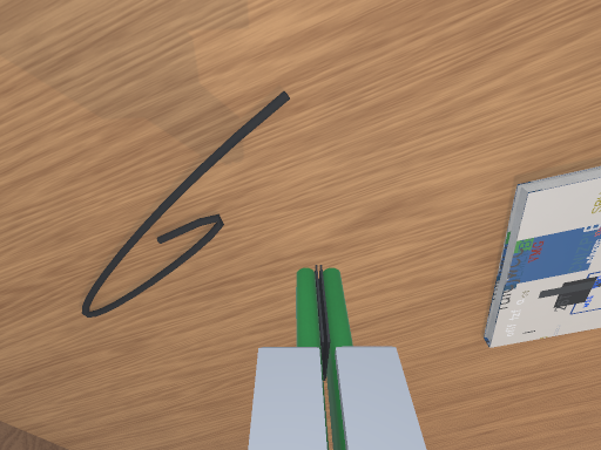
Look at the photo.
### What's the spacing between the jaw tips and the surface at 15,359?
26.4 centimetres.

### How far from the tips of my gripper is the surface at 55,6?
14.4 centimetres.

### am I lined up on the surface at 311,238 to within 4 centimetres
Yes.

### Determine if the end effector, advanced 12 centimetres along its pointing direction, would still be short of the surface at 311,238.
No.

